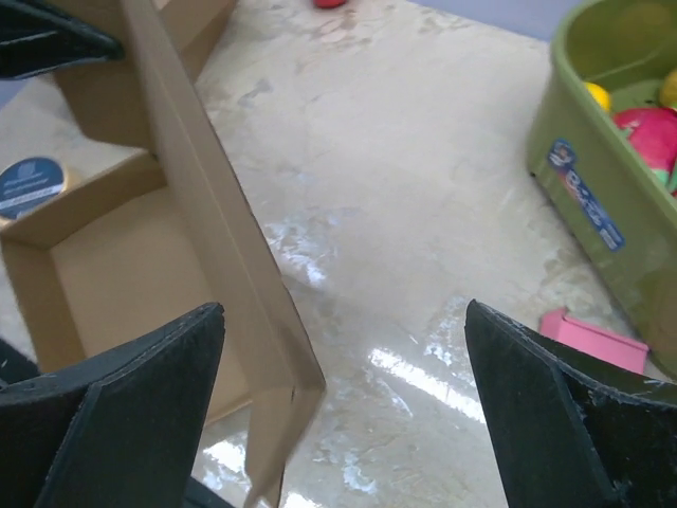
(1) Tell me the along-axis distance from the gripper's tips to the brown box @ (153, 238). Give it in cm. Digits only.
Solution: 23.3
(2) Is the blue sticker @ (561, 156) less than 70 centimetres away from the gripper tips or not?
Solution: yes
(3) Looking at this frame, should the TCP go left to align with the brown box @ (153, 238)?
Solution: yes
